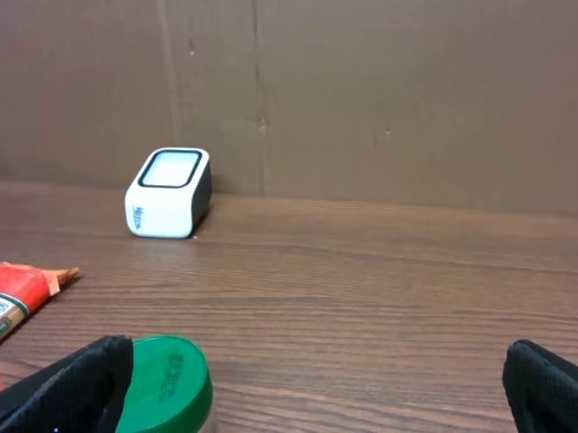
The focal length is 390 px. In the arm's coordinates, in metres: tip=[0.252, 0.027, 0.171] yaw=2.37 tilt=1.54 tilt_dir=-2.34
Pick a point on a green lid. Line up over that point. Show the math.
Green lid: at (169, 398)
Where the gripper would land: below the picture
Offset right in the picture ≈ -0.076 m
Offset up in the picture ≈ 0.067 m
Picture right, in the arm's axes = (cos(yaw), sin(yaw)) = (cos(2.37), sin(2.37)) = (-0.717, 0.697)
Picture up, in the arm's axes = (-sin(yaw), cos(yaw)) = (-0.697, -0.717)
Move = offset right * picture right + offset up * picture up = -0.076 * (-0.717, 0.697) + 0.067 * (-0.697, -0.717) = (0.008, -0.101) m
Goal = tip + move = (0.252, 0.027) + (0.008, -0.101) = (0.260, -0.074) m
Length of the move = sqrt(0.008^2 + (-0.101)^2) = 0.101 m
Lined up before the move (within 0.02 m)? 0.101 >= 0.02, so no
